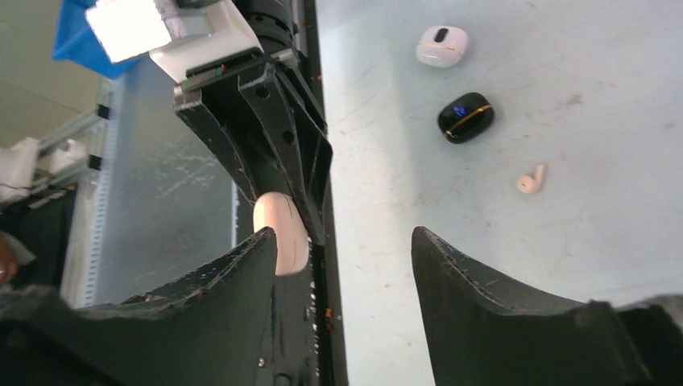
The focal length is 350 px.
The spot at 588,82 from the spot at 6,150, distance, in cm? 115.5
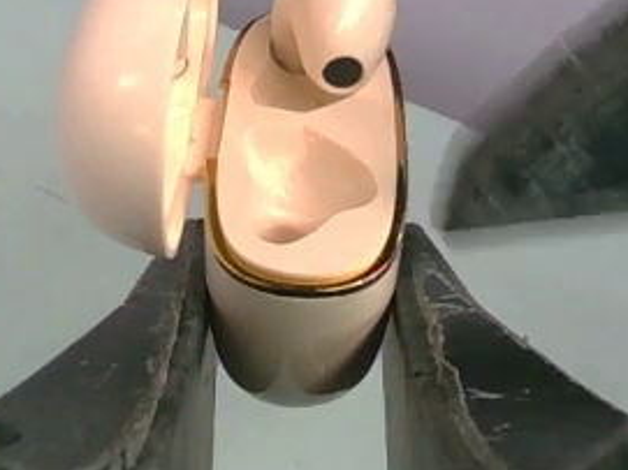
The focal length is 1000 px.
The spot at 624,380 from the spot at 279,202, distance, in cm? 46.3
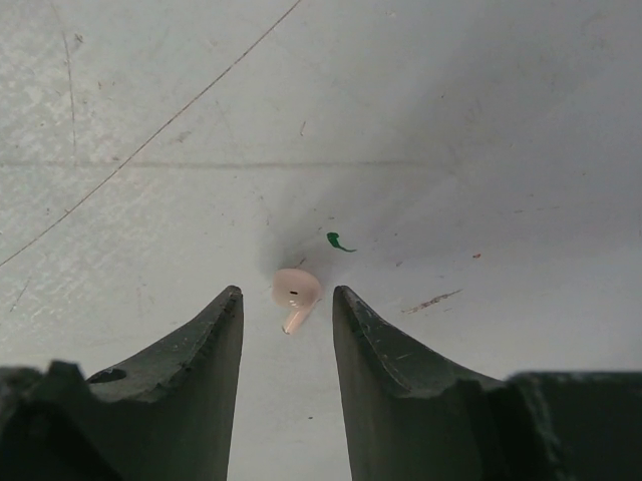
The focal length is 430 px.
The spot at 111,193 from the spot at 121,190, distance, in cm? 0.4
